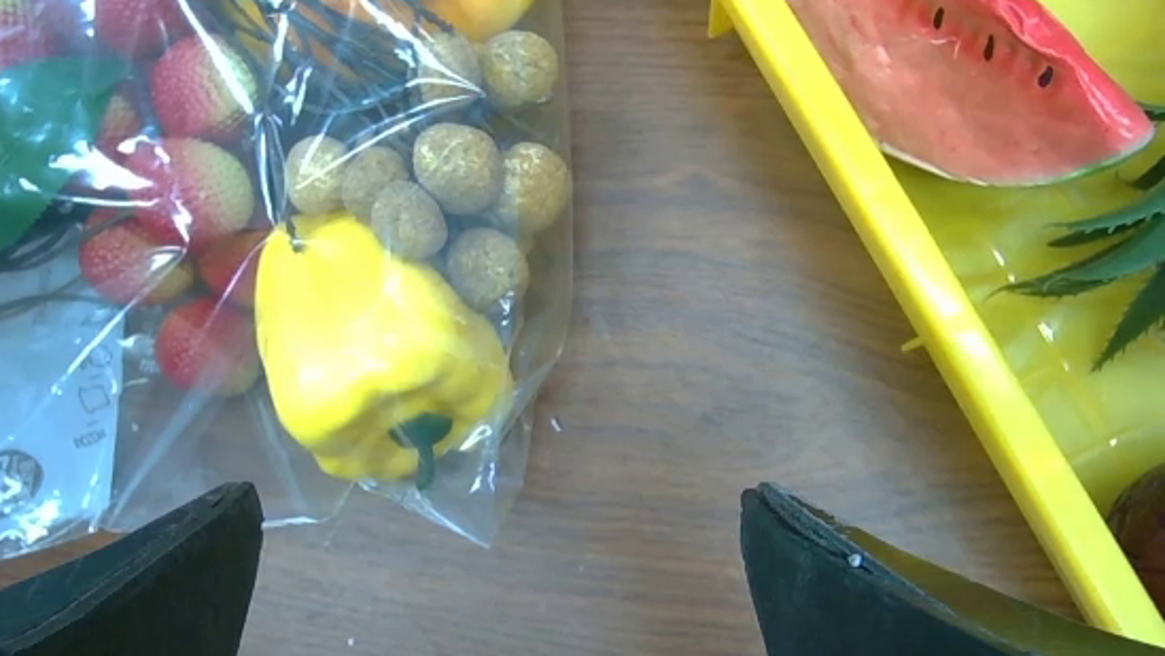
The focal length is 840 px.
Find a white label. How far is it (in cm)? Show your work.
Position in the image: (49, 361)
Opposite edges: (27, 541), (47, 302)
Size in the image = √((47 - 27)² + (541 - 302)²) = 240 px
Physical size ≈ 8.8 cm
Distance = focal length · physical size / size in the image = 840 · 8.8 / 240 = 30.8 cm
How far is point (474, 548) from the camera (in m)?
0.302
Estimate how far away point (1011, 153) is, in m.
0.219
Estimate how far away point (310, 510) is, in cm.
31.6
